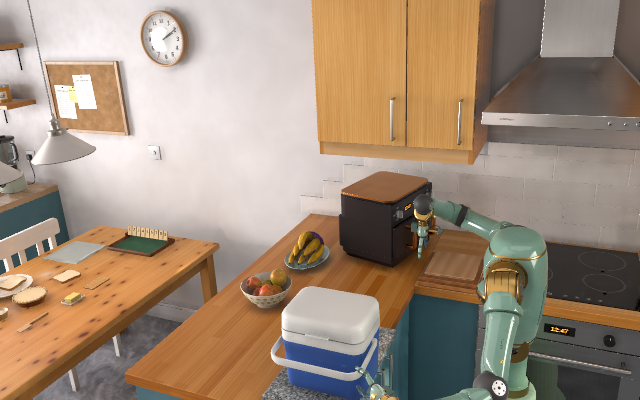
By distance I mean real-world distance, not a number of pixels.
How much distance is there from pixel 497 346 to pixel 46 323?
1961 mm

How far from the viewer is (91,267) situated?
2956 millimetres

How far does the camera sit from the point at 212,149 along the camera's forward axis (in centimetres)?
322.0

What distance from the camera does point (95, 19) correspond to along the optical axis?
3.24 metres

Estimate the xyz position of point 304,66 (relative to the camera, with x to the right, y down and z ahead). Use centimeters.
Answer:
(-7.9, -67.9, 281.8)

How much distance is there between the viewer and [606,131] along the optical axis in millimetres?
2364

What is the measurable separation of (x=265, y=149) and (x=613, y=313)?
186.7 centimetres

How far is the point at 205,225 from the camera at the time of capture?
11.270ft

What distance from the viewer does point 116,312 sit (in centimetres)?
250.8

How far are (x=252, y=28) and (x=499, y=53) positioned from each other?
4.069 feet

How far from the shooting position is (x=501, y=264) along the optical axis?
156.6cm

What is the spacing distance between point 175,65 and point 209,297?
4.401ft

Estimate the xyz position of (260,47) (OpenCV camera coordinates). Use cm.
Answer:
(-31.0, -79.3, 288.1)

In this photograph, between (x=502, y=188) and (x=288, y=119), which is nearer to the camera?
(x=502, y=188)

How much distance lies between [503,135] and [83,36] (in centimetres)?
248.8

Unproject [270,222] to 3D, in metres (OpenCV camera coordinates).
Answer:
(-0.289, 0.131, 3.229)

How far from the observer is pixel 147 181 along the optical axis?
3.50 m

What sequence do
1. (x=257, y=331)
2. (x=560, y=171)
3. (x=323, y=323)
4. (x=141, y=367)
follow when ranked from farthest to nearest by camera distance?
(x=560, y=171)
(x=257, y=331)
(x=141, y=367)
(x=323, y=323)

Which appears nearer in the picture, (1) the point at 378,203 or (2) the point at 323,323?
(2) the point at 323,323

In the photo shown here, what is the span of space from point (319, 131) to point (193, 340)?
1023 mm

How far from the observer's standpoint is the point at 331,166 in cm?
294.7

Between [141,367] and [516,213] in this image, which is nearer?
[141,367]

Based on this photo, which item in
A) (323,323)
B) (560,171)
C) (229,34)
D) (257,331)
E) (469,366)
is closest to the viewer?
(323,323)
